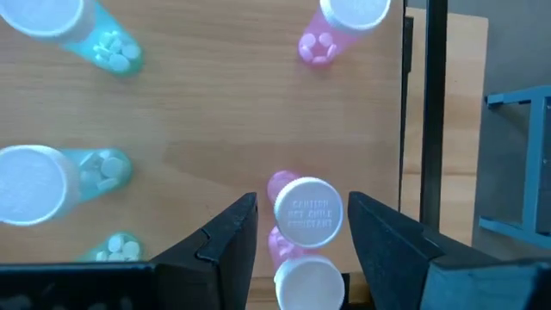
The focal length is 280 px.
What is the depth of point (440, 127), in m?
0.143
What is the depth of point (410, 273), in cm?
6.6
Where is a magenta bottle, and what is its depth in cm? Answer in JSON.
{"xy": [345, 20], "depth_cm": 10.4}
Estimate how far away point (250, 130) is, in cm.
16.2
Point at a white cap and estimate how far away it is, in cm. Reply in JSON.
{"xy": [308, 211], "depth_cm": 10.6}
